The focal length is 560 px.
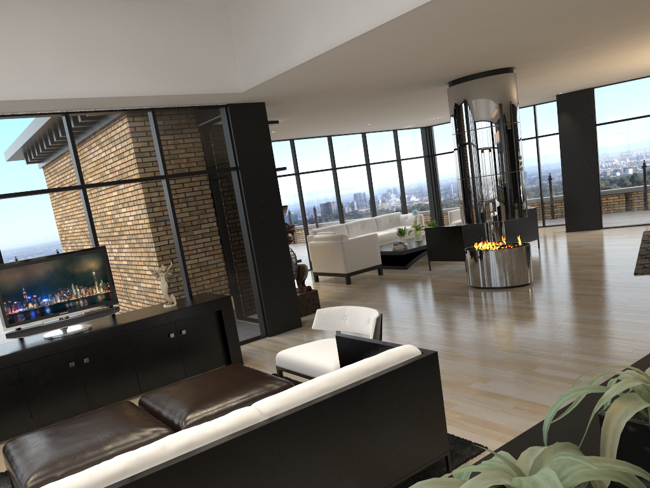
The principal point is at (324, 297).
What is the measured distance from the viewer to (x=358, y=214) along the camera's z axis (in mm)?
12751

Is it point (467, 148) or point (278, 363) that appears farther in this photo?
point (467, 148)

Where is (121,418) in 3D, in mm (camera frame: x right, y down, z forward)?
(-1243, 736, 3423)

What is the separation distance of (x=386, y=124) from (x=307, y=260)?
10.7 ft

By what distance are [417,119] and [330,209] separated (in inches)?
103

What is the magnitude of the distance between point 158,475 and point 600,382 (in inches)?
128

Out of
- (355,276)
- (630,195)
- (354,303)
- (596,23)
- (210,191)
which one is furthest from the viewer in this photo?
(630,195)

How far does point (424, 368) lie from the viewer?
283 cm

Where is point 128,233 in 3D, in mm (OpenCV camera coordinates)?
(-2042, -667, 5824)

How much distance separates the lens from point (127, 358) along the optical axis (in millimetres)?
5202

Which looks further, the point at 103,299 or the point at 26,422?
the point at 103,299

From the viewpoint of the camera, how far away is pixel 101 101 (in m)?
5.13

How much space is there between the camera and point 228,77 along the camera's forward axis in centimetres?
567

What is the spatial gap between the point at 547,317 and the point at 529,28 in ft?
9.05

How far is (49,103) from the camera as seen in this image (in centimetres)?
488

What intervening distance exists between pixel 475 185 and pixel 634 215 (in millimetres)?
5515

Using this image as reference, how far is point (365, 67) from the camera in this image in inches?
217

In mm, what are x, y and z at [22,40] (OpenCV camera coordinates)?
(-2473, -2097, 4582)

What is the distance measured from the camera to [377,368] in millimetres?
2711

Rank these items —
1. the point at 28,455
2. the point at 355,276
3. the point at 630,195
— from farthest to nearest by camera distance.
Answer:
the point at 630,195 → the point at 355,276 → the point at 28,455

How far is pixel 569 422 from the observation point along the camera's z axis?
123cm

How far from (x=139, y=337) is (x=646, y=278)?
19.2 ft

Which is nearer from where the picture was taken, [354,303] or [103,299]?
[103,299]
